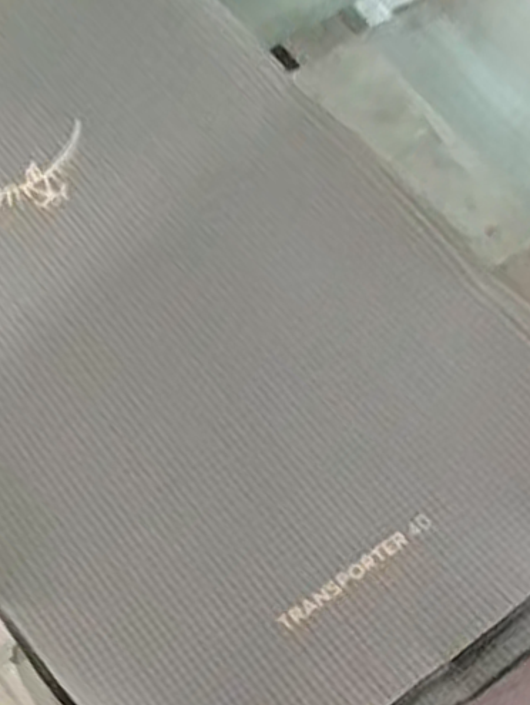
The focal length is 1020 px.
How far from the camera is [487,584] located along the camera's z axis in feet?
1.72

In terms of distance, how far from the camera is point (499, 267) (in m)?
0.65

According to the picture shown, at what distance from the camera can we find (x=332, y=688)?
0.49 m

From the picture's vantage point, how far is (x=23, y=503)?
1.798ft

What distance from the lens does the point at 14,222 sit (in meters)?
0.62

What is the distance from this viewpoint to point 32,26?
0.67m

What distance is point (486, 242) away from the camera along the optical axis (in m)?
0.66
